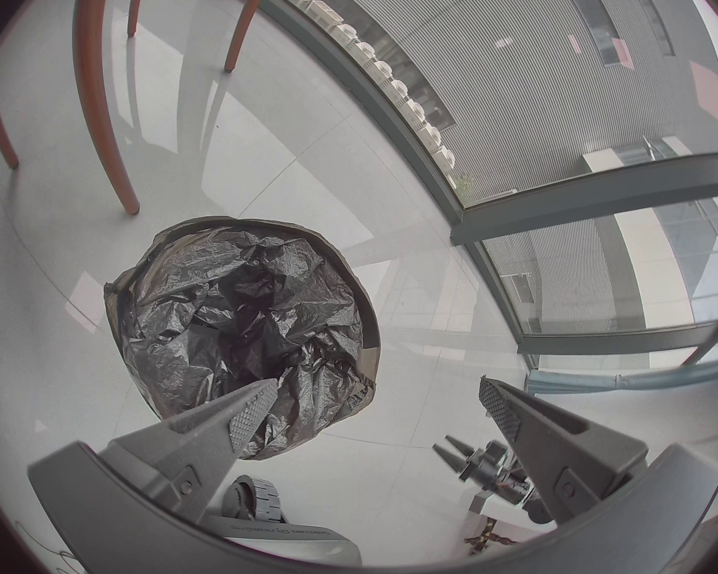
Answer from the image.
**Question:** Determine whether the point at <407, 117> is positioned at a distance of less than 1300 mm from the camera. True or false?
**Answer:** true

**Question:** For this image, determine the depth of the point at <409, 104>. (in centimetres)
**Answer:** Somewhere near 64.3 cm.

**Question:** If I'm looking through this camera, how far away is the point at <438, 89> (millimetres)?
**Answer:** Approximately 551 mm.

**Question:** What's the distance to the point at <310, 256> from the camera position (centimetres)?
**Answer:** 17.4 cm from the camera.

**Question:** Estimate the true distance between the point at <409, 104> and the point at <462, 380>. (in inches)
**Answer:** About 45.4 in.

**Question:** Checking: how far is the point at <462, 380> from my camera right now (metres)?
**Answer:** I'd say 0.847 m.

